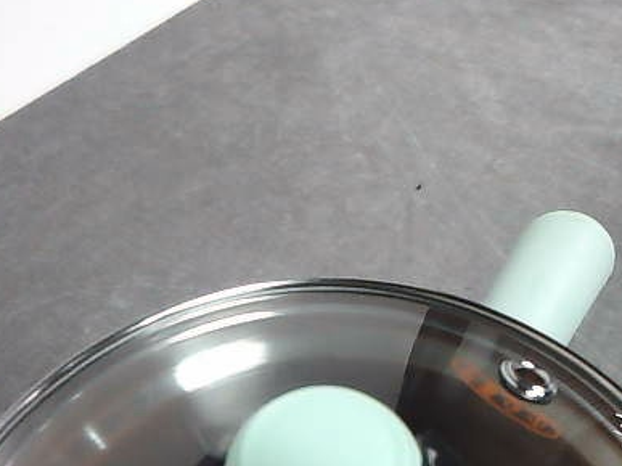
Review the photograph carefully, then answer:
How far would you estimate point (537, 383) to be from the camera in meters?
0.17

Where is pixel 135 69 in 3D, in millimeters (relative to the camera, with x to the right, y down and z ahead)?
(-134, -124, 575)

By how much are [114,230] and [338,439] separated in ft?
1.14

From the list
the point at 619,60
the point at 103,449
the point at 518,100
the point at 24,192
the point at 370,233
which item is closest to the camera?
the point at 103,449

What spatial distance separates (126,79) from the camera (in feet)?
1.85

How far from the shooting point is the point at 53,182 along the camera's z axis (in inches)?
18.59

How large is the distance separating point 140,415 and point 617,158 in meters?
0.39

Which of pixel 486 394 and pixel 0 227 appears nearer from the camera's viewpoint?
pixel 486 394

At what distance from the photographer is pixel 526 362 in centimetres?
17.4

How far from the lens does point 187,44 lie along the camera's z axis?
0.60 m

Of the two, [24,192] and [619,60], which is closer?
[24,192]

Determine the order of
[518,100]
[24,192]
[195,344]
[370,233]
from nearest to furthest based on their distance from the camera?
[195,344], [370,233], [24,192], [518,100]

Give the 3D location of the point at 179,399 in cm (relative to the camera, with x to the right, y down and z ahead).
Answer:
(-3.2, 4.1, 17.7)

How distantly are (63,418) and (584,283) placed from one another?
16.0 cm

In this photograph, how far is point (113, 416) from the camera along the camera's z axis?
0.17 m

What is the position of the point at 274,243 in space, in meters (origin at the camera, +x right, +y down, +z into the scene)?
(-0.021, 0.006, 0.423)

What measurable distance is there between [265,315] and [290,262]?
0.22 m

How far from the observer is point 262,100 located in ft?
1.76

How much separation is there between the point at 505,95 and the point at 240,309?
389mm

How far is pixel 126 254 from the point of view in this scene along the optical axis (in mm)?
419

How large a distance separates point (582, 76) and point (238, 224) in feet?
0.94

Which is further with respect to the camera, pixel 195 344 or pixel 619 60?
pixel 619 60

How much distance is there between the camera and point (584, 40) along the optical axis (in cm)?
58.2
